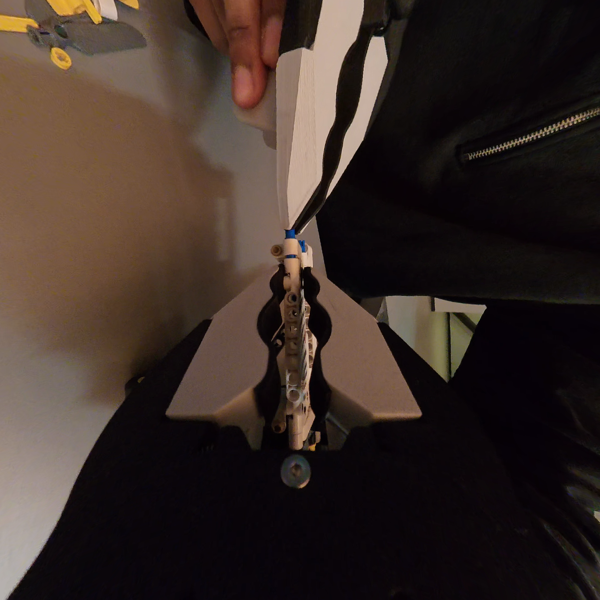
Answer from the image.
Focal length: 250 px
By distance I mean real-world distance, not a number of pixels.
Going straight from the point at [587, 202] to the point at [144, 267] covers 33.2 centimetres.
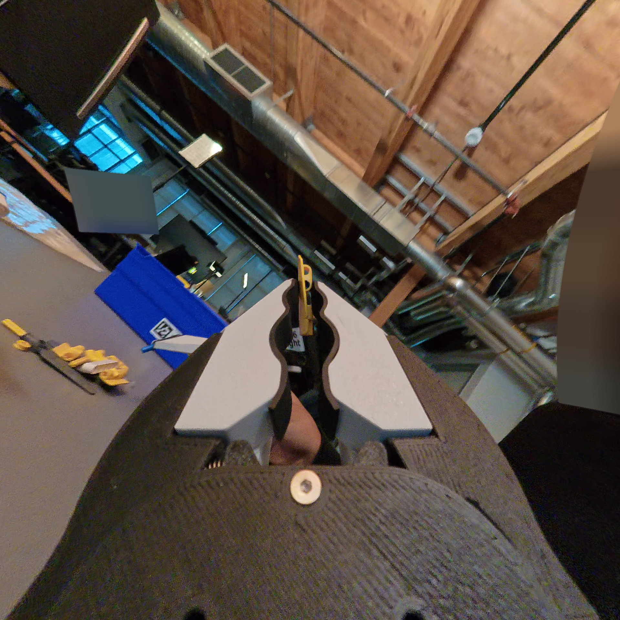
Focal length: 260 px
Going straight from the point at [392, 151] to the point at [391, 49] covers 79.2 centimetres.
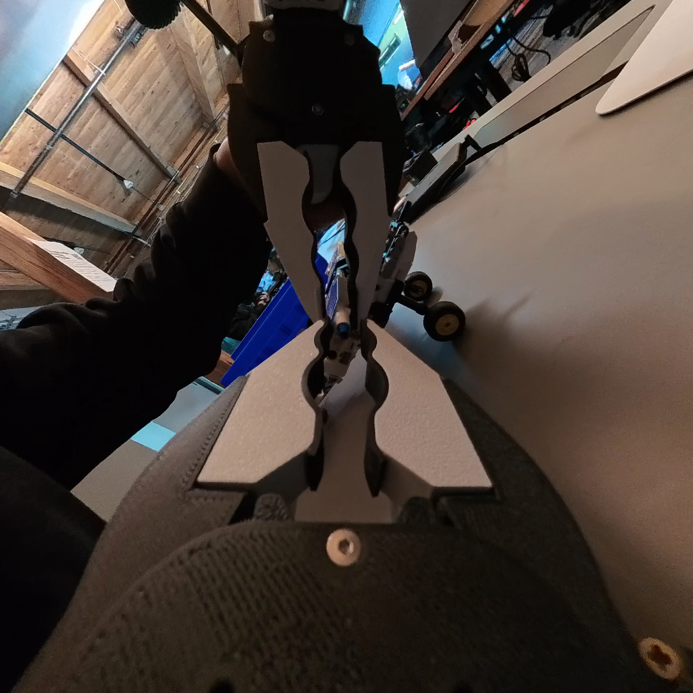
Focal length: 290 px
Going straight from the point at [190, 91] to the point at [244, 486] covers 636.4 centimetres.
